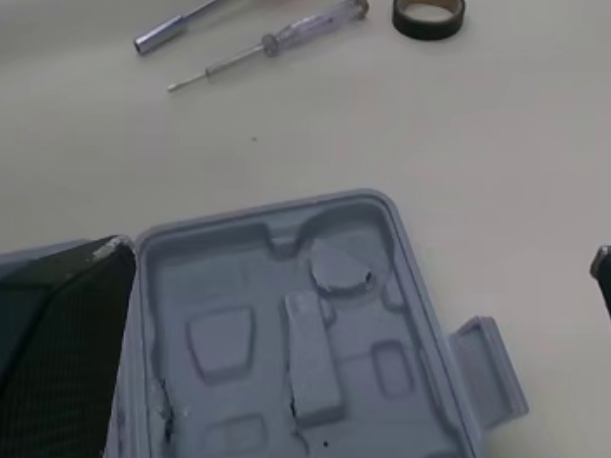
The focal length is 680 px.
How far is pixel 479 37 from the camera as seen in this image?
16.07 inches

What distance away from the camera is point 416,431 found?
0.850 ft

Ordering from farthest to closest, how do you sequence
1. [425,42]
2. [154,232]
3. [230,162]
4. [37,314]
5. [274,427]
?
[425,42], [230,162], [154,232], [274,427], [37,314]

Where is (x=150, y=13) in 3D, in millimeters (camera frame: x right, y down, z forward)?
(-97, -135, 427)

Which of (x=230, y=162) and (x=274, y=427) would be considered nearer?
(x=274, y=427)

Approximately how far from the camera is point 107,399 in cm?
8.9

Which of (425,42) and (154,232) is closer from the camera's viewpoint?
(154,232)

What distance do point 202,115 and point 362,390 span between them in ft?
0.591

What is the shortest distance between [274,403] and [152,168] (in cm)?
14.4

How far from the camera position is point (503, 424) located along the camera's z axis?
23.9 centimetres

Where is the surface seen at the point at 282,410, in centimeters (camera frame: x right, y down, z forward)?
(-0.9, 7.1, 26.8)

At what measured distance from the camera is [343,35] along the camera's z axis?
0.410m

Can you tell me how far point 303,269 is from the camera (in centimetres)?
30.4

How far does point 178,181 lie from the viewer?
34.4 cm

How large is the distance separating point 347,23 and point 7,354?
38.1 centimetres

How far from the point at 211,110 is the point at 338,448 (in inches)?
7.83

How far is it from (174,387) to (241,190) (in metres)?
0.106

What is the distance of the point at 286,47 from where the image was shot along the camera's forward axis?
0.401 m

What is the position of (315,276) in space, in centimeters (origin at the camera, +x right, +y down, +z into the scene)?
(0.5, 2.1, 29.8)

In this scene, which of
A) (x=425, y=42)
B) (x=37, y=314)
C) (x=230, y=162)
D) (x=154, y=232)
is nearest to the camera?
(x=37, y=314)

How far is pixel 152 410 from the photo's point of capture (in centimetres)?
26.0

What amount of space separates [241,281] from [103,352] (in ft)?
0.705

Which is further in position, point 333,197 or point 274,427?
point 333,197
